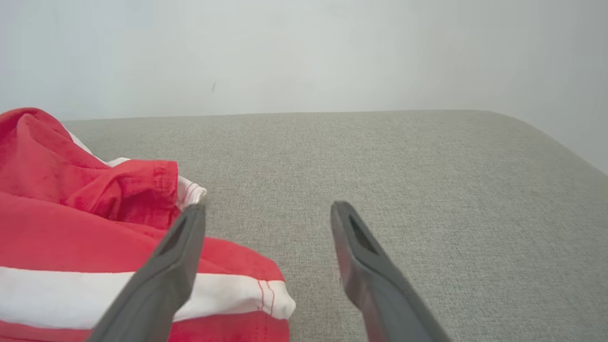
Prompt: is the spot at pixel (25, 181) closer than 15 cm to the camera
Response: no

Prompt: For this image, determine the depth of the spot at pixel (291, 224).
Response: 25.3 cm or so.

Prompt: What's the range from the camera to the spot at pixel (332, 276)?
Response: Estimated at 21.5 cm.

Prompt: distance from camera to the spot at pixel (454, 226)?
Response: It's about 25.8 cm away.

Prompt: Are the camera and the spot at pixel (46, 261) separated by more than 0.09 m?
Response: yes

